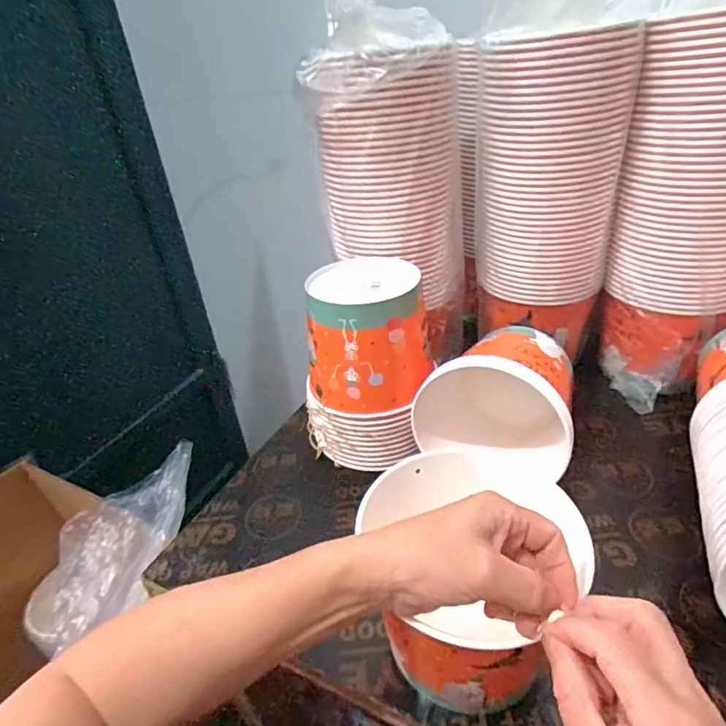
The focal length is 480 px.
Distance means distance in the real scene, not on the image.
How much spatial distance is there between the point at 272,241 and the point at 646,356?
1152 mm

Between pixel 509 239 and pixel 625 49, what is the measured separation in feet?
0.729

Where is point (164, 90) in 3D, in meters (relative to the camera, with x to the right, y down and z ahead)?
(-0.506, -0.694, 1.234)

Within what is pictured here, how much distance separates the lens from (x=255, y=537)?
532mm

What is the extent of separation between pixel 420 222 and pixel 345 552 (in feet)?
1.432

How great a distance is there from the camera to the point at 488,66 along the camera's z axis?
21.67 inches

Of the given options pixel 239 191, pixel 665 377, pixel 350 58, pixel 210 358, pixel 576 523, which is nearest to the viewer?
pixel 576 523

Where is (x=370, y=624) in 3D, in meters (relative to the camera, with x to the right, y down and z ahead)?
(0.007, 0.236, 0.438)

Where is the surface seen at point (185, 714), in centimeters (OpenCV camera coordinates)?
(-10.7, 21.3, 29.4)

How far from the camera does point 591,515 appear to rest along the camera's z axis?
1.689ft

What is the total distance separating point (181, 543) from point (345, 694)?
23.6cm

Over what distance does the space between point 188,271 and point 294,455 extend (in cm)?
102.9

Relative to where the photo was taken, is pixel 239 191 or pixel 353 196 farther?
pixel 239 191

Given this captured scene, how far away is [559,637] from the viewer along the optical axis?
0.262 metres

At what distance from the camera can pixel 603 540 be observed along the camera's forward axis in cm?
49.2

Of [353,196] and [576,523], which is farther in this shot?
[353,196]

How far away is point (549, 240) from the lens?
0.605 meters

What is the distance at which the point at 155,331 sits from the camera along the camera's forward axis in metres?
1.438

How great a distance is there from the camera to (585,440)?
60.8cm

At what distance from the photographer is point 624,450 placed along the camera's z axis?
0.590 metres

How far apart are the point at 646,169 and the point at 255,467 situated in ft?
1.930

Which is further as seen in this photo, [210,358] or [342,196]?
[210,358]

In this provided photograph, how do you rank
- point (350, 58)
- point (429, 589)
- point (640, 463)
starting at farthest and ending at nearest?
point (640, 463)
point (350, 58)
point (429, 589)
